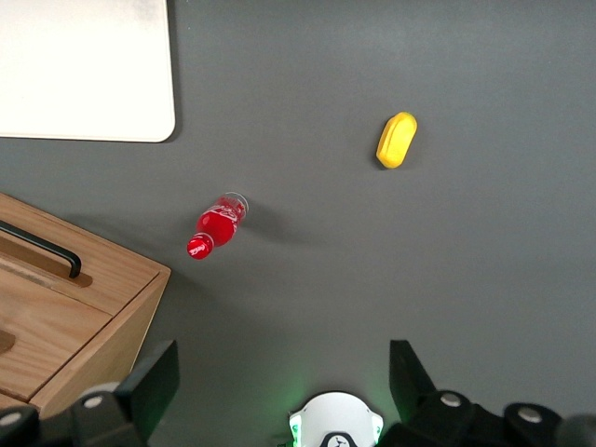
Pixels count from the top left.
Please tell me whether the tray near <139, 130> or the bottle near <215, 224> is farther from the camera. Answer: the tray
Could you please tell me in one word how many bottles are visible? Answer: One
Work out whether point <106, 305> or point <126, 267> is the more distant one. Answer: point <126, 267>
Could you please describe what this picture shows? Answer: The picture looks down on a grey surface with a red bottle, a small yellow object, a pale flat panel and a wooden unit with a black handle, with dark gripper parts at the bottom edge.
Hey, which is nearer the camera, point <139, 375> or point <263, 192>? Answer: point <139, 375>
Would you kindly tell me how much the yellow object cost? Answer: I'm sorry, but the photo doesn't show what the yellow object cost.
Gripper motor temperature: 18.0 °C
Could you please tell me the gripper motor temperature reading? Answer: The gripper motor temperature reading is 18.0 °C.
